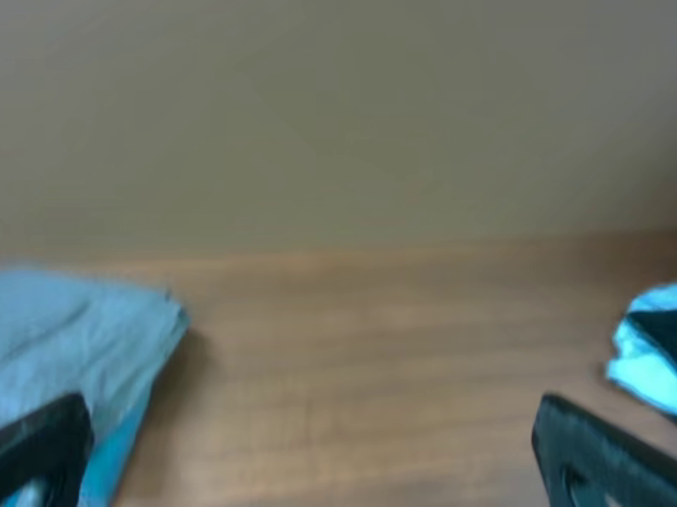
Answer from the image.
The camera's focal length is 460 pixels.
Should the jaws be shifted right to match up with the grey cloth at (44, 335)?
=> no
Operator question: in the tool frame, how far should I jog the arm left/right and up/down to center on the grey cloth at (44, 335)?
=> left 26.6 cm, down 19.4 cm
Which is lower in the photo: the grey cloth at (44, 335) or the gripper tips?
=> the gripper tips
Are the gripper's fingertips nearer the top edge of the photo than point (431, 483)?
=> yes
